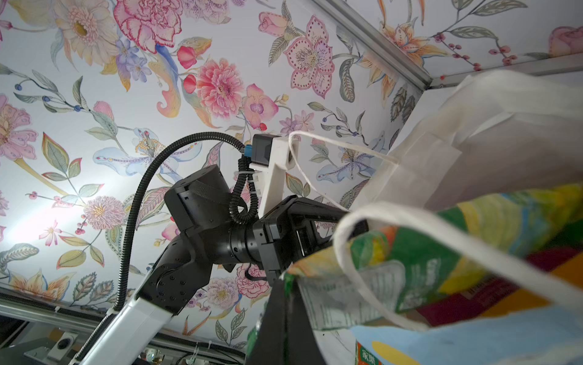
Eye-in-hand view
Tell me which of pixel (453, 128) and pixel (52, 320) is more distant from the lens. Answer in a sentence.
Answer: In this photo, of pixel (453, 128) and pixel (52, 320), the more distant one is pixel (52, 320).
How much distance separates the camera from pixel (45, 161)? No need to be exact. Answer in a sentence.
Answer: The distance from the camera to pixel (45, 161) is 0.47 meters.
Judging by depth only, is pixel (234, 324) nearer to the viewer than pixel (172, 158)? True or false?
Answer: false
